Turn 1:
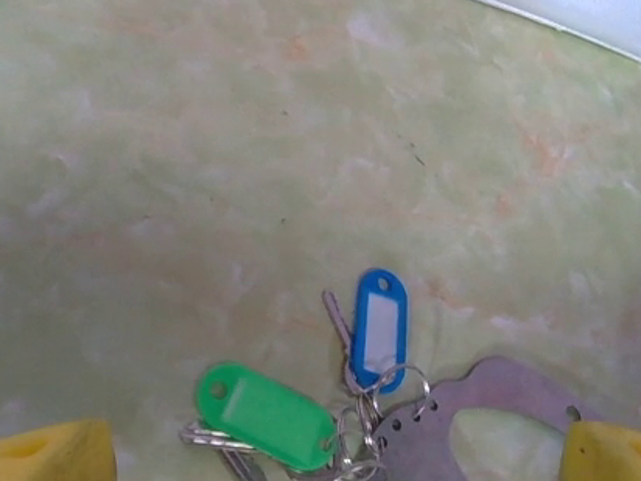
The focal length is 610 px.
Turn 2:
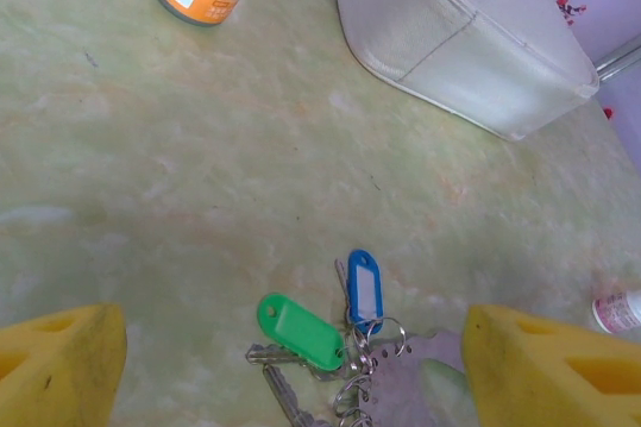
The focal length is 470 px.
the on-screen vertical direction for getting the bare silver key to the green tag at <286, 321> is up
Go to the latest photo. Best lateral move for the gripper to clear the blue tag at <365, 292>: left.
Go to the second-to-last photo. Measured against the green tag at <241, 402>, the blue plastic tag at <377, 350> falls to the right in the image.
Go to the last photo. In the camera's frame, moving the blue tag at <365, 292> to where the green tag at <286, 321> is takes 4.3 cm left, 0.2 cm down and 4.0 cm back.
